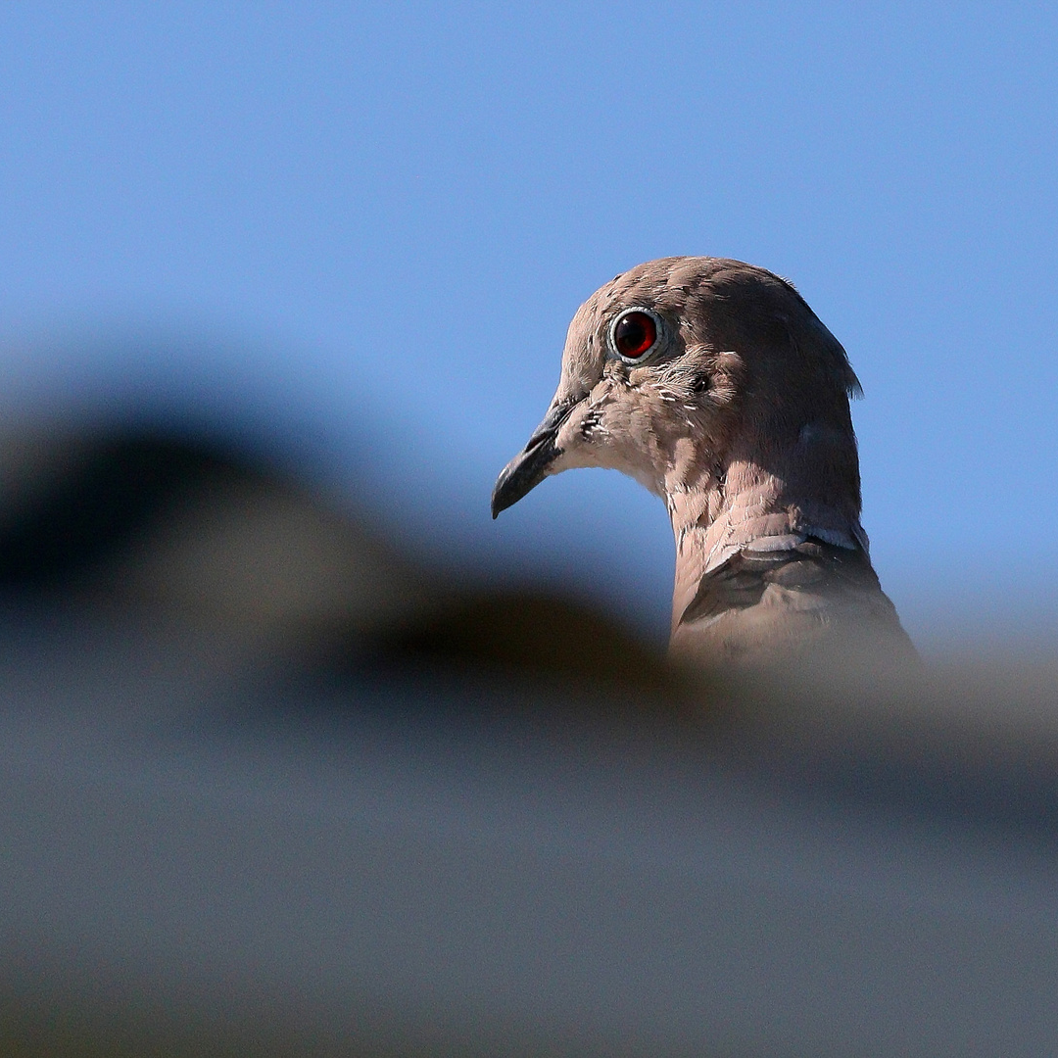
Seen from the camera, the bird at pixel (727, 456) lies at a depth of 39.5 cm.
